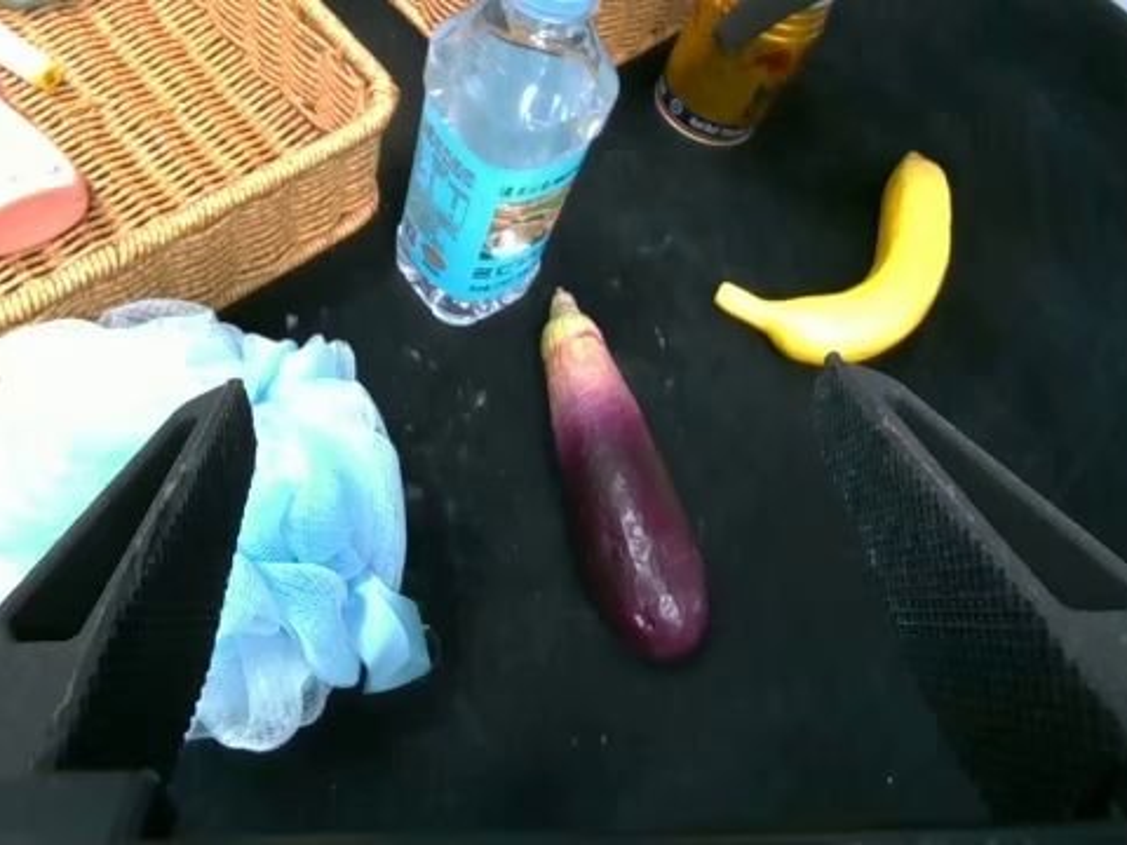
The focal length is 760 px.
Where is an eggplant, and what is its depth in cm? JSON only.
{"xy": [644, 571], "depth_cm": 28.3}
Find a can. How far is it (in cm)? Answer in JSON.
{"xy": [717, 85], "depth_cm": 41.3}
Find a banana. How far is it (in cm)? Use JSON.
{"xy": [853, 320], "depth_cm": 37.0}
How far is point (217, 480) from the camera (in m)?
0.112
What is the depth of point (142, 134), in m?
0.355
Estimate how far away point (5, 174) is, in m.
0.295
